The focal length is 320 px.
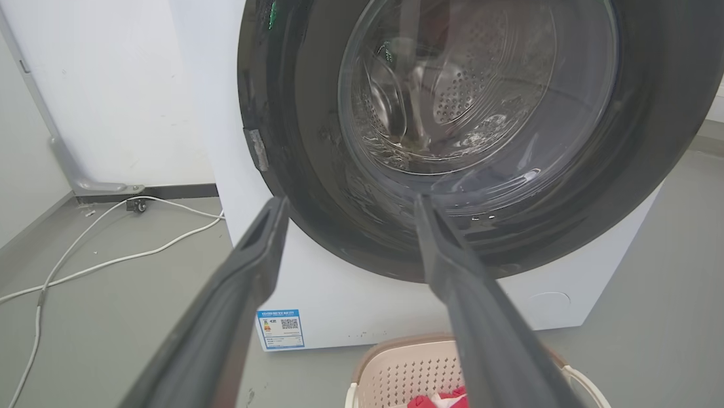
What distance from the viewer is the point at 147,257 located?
2.908 ft

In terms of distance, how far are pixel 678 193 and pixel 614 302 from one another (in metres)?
0.628

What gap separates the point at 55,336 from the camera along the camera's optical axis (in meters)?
0.680

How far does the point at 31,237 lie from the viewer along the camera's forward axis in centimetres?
95.4

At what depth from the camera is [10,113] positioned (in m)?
0.802

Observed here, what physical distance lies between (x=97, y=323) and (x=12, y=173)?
1.731ft

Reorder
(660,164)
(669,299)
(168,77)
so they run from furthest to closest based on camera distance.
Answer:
1. (168,77)
2. (669,299)
3. (660,164)

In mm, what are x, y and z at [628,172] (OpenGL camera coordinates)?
(324, 38, -381)

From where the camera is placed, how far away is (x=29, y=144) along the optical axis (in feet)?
2.860

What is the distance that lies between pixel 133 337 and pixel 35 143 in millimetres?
700

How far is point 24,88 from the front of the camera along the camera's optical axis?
32.81 inches

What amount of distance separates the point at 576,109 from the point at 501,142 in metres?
0.095

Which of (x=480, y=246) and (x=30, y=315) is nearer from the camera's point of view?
(x=480, y=246)

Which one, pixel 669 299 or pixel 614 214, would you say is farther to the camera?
pixel 669 299

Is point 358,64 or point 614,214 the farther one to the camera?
point 614,214

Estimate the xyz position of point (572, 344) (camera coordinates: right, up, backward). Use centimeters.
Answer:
(40.9, -27.4, -63.0)

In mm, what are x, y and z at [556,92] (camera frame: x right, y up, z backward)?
(242, 139, -388)

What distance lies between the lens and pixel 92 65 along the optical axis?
848 millimetres

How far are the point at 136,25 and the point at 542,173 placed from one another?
1015 mm

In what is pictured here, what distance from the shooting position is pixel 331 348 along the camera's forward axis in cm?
64.7

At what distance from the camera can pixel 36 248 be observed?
0.911 m

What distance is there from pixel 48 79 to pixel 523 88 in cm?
121.9

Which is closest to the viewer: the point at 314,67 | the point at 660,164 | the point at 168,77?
the point at 314,67
